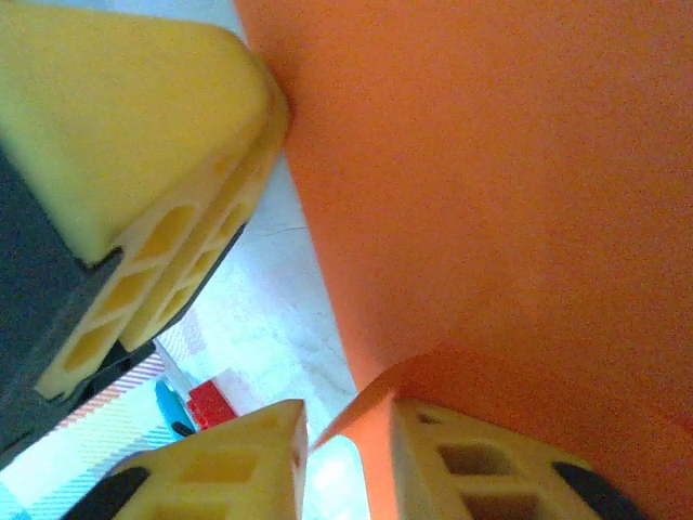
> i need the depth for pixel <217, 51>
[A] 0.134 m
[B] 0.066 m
B
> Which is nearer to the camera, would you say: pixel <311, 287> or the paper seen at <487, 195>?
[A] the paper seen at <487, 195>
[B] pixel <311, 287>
A
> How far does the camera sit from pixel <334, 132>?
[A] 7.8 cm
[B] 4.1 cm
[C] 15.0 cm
A
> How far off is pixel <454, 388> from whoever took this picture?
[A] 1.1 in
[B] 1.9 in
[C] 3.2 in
C
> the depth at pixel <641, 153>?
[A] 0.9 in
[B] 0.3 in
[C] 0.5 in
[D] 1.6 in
D
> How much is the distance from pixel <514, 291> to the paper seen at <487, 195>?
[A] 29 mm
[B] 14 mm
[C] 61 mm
B
